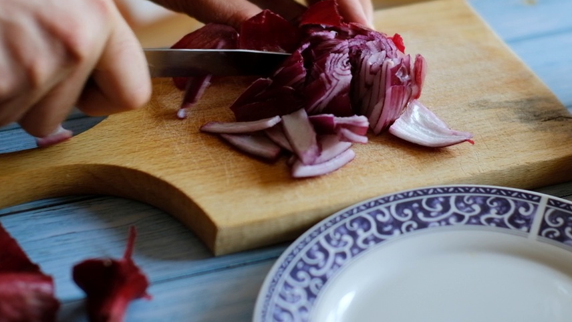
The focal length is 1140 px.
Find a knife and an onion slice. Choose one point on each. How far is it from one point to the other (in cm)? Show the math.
Knife: pixel (212, 62), depth ≈ 67.9 cm
Onion slice: pixel (425, 128), depth ≈ 64.3 cm
Gap in the image plane ≈ 12.9 cm
Depth gap = 67.9 - 64.3 = 3.6 cm
Total distance = √(gap in the image plane² + depth gap²) = √(12.9² + 3.6²) = 13.4 cm
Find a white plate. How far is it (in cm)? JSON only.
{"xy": [476, 264], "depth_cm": 56.7}
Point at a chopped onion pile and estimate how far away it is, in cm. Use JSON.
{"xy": [322, 90], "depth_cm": 64.4}
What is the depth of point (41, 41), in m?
0.545
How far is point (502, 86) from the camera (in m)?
0.692
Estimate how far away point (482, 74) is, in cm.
70.5
